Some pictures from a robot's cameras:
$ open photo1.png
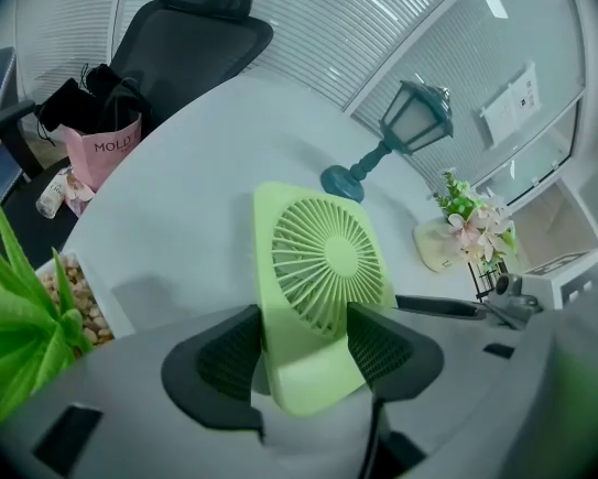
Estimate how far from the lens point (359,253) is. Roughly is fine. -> Roughly 127 mm.
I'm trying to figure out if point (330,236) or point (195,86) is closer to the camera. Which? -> Point (330,236) is in front.
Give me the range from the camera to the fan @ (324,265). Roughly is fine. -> That's 112 mm.
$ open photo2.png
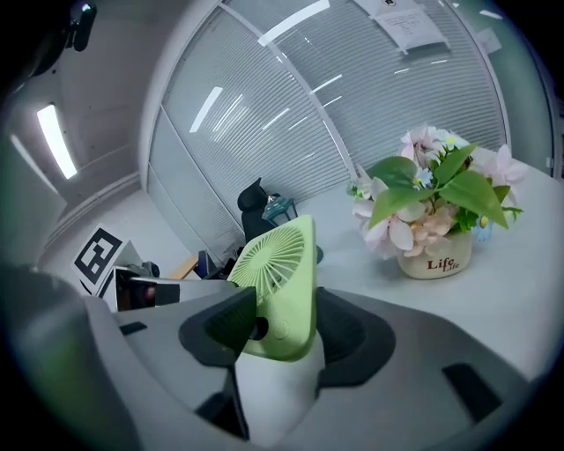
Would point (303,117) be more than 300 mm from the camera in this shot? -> yes
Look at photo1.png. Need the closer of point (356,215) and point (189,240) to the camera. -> Point (189,240), I think.
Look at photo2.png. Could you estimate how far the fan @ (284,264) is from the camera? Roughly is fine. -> I'd say 115 mm.
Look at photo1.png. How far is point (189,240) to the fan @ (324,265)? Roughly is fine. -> Around 100 mm, point to point.
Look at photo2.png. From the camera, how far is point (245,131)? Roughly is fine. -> Roughly 753 mm from the viewpoint.
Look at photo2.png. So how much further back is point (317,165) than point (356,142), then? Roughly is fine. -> 146 mm more distance.
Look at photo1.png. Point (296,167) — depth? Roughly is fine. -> Close to 214 mm.
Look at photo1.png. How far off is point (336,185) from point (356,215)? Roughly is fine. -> Estimated: 91 mm.
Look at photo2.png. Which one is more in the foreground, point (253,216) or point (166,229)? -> Point (253,216) sits closer.
